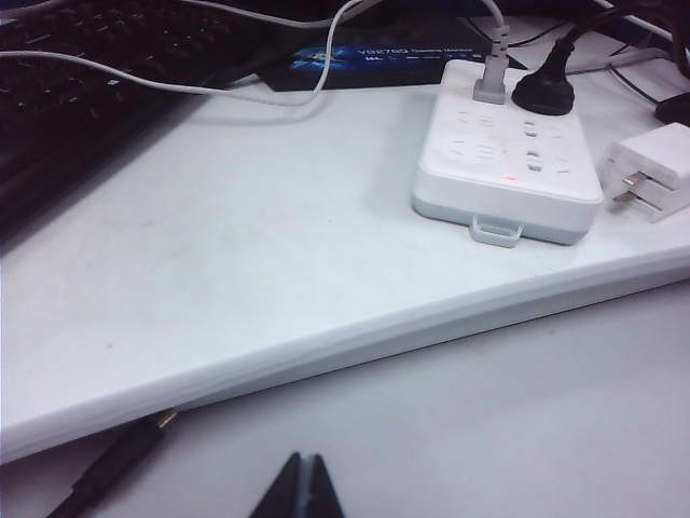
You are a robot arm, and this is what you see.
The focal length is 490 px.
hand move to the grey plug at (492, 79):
9.3 cm right, 2.9 cm up and 26.1 cm forward
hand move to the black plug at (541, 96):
12.1 cm right, 2.1 cm up and 24.7 cm forward
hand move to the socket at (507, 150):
8.8 cm right, 0.4 cm up and 19.1 cm forward
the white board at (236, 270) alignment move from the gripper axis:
4.2 cm left and 2.6 cm down
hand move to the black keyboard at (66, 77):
15.0 cm left, 3.7 cm up and 21.7 cm forward
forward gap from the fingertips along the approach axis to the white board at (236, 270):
11.6 cm
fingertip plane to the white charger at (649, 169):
19.1 cm
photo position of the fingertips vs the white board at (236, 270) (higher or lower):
lower
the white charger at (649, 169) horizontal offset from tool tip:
16.5 cm right
